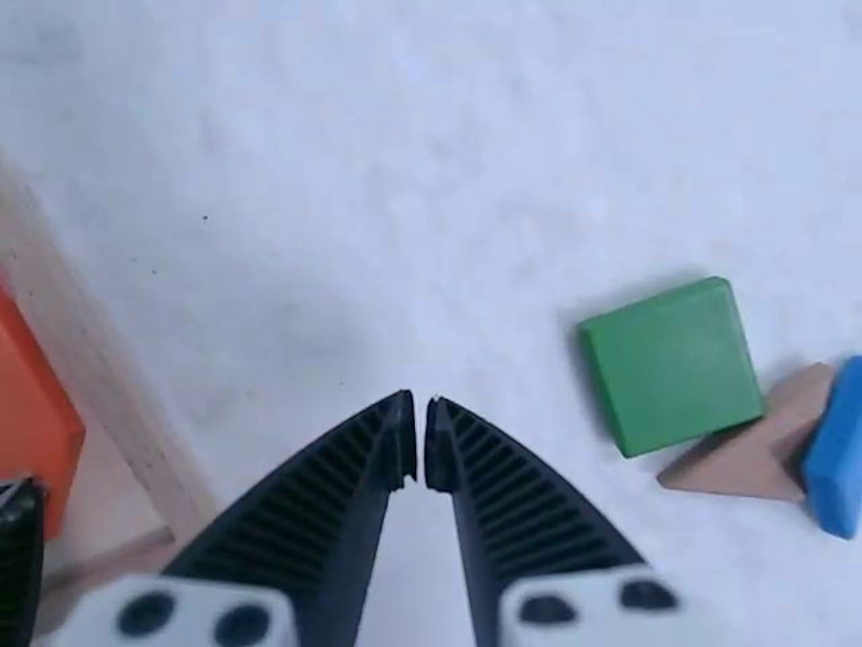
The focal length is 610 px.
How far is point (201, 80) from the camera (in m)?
0.154
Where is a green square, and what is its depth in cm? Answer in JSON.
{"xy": [668, 360], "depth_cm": 15.2}
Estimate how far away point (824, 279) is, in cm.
15.4
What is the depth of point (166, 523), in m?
0.178
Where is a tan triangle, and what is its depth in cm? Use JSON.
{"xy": [749, 461], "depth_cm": 15.9}
